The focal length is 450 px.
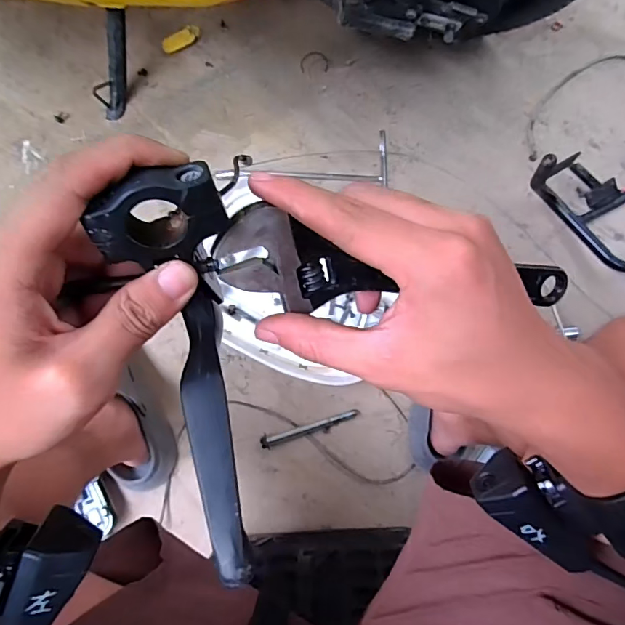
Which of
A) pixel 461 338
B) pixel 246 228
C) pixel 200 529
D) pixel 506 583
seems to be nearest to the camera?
pixel 461 338

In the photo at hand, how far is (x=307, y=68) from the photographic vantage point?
0.796 m

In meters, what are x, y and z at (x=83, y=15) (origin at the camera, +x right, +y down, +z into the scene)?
(-0.406, -0.528, 0.807)

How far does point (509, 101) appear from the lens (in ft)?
2.564

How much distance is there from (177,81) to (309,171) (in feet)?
0.940

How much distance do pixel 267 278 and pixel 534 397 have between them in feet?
0.402

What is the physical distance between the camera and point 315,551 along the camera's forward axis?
1.832 ft

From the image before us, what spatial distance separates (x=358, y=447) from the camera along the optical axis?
67.7 centimetres

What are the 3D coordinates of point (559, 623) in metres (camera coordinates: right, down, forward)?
(0.146, 0.184, 0.269)

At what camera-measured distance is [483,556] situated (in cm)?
31.2

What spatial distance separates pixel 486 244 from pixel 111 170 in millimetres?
141

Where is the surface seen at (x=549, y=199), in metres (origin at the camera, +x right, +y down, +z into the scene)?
(0.379, -0.181, 0.727)

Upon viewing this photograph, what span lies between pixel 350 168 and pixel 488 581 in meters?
0.621

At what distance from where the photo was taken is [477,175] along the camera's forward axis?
756 millimetres

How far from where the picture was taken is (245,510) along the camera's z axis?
0.668m

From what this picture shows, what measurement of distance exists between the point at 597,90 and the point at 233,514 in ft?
3.035

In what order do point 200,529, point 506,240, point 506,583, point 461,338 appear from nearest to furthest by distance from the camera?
point 461,338 → point 506,583 → point 200,529 → point 506,240

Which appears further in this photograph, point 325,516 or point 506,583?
point 325,516

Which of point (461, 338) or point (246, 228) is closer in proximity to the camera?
point (461, 338)

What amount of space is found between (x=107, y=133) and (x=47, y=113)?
4.20 inches

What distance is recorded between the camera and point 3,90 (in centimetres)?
77.5

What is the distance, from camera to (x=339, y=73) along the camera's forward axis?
791 mm
